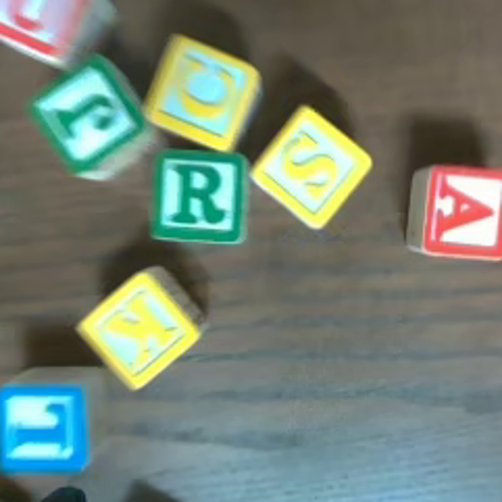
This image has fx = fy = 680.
If you spun the picture half a turn, which of the green-faced block @ column 201, row 192 or the red-rimmed cube @ column 42, row 9 would sit higher in the frame?
Options: the red-rimmed cube | the green-faced block
Answer:
the green-faced block
Is this statement false or true: the red-rimmed cube @ column 42, row 9 is not to the left of the green-faced block @ column 201, row 192?
Options: false | true
Answer:
false
If I want to set a napkin beside the red-rimmed cube @ column 42, row 9 on the side away from the green-faced block @ column 201, row 192, which side of the red-rimmed cube @ column 42, row 9 is that in the image, left or right?
Options: right | left
Answer:
left
